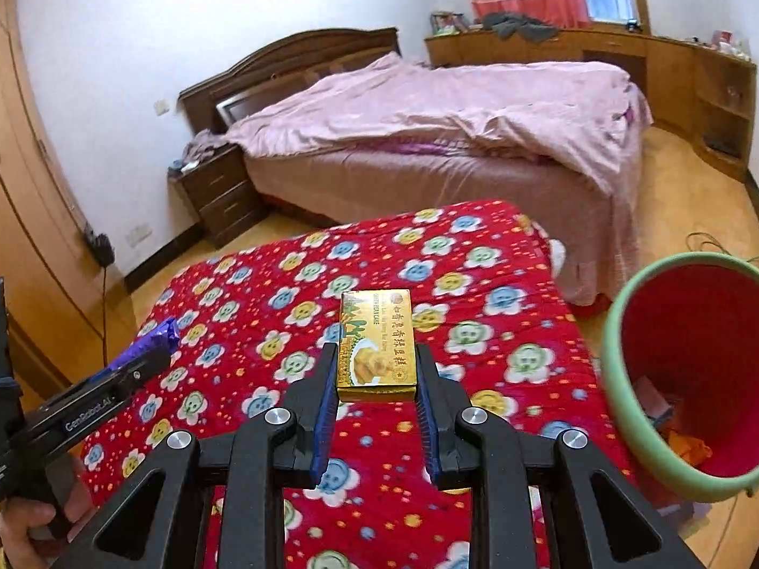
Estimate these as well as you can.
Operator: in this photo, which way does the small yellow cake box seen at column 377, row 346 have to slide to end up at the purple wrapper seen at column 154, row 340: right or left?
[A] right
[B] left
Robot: B
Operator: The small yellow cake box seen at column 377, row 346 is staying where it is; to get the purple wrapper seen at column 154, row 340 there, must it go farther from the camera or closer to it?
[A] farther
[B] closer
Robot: B
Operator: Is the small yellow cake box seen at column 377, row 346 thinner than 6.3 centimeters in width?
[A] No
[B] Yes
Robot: B
